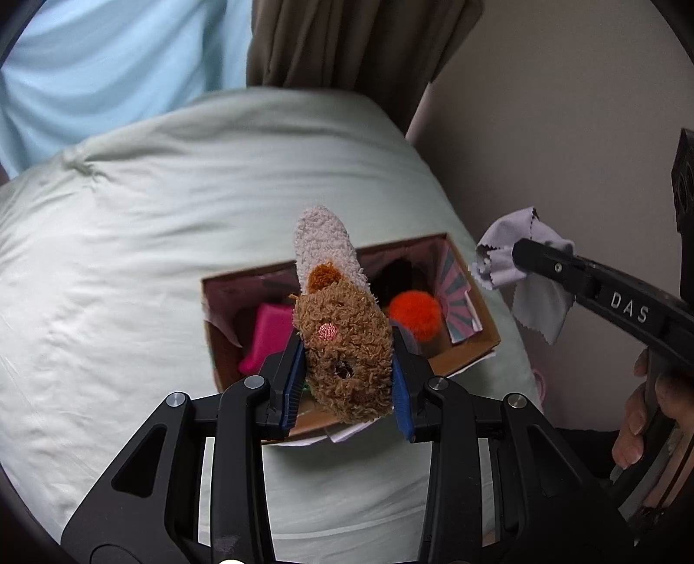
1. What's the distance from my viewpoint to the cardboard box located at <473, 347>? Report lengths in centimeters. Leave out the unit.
30.6
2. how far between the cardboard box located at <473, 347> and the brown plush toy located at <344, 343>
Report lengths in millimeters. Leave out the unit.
275
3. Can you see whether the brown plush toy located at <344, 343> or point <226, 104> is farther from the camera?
point <226, 104>
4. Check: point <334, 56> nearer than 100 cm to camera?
Yes
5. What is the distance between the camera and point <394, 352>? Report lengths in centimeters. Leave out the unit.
9.9
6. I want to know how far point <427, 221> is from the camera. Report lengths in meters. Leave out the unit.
0.483
